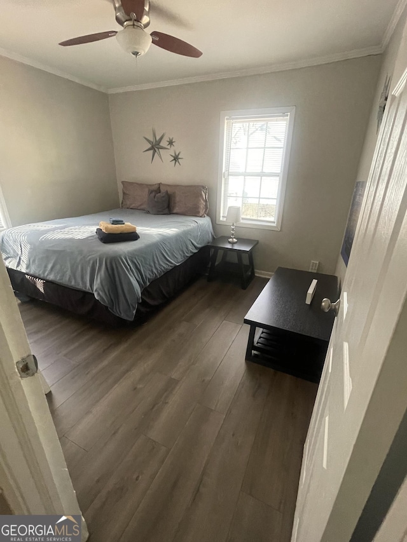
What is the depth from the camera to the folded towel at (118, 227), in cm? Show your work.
Edge pixels: (98, 227), (136, 228)
Real size across the line of sight ≈ 35.1 cm
Size in the image = √((136 - 98)² + (228 - 227)²) = 38 px
Focal length ≈ 240 px
Depth = focal length · real size / size in the image = 240 · 35.1 / 38 = 221.7 cm
